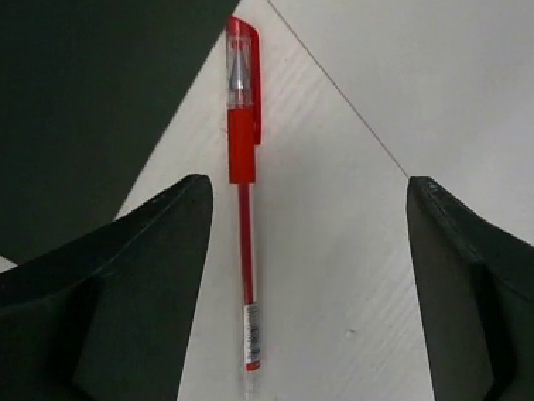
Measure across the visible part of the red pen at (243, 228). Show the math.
Actual span ≈ 13.6 cm
Edge pixels: (243, 21), (243, 369)
Span in the image = 369 - 21 = 348 px
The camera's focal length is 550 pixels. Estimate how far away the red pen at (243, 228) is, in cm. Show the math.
Distance = focal length × actual span / span in the image = 550 × 13.6 / 348 = 21.5 cm
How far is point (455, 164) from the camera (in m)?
0.227
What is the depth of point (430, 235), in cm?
11.8
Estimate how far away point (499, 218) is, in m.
0.228
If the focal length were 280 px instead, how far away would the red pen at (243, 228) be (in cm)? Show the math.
Distance = focal length × actual span / span in the image = 280 × 13.6 / 348 = 10.9 cm
